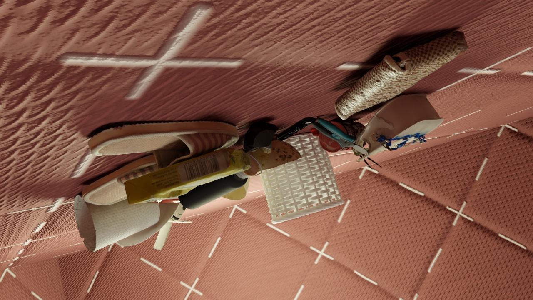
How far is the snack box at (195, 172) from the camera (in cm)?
62.6
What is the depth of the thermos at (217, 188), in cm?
74.9
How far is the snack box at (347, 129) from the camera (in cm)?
91.1
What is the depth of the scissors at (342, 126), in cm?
82.3
